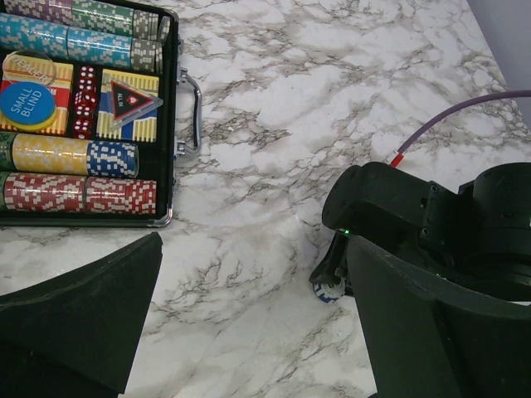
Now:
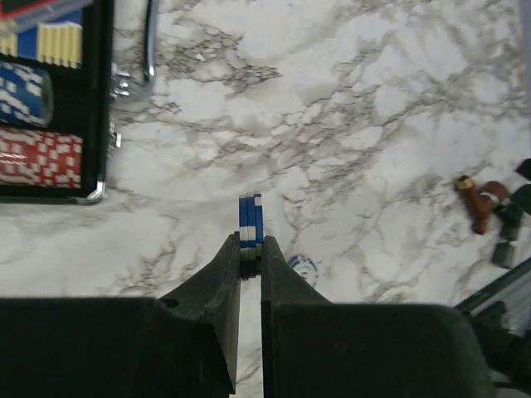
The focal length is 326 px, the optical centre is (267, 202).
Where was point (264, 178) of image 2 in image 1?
[285, 208]
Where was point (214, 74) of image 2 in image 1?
[241, 138]
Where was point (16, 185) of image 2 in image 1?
[118, 212]
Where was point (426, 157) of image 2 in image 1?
hidden
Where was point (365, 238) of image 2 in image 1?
hidden
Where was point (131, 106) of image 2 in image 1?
[186, 164]
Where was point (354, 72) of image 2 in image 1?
[350, 125]
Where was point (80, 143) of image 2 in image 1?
[155, 183]
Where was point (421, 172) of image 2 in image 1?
hidden
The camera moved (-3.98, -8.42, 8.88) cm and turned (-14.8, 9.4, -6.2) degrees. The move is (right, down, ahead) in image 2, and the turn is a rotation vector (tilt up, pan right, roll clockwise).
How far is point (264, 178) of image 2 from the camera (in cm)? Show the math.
Match in image 1: (285, 208)
Lens distortion: small
With the camera's turn undone = (285, 208) rotated by (14.8, -9.4, 6.2) degrees = (235, 121)
Parallax in y = 121 - 178 = -57 px
Pixels from centre = 121 - 202 = -81 px
Depth = (focal length · move down - pixels from centre · move ahead) / parallax = (326 · (-8.42) - (-81) · 8.88) / (-57) = (-2744.92 - (-719.28)) / (-57) = -2025.64 / (-57) = 35.5 cm
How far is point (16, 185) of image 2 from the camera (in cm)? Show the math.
Match in image 1: (118, 212)
Lens distortion: small
With the camera's turn undone = (118, 212) rotated by (14.8, -9.4, 6.2) degrees = (45, 101)
Parallax in y = 101 - 185 = -84 px
Pixels from centre = 101 - 202 = -101 px
Depth = (focal length · move down - pixels from centre · move ahead) / parallax = (326 · (-8.42) - (-101) · 8.88) / (-84) = (-2744.92 - (-896.88)) / (-84) = -1848.04 / (-84) = 22.0 cm
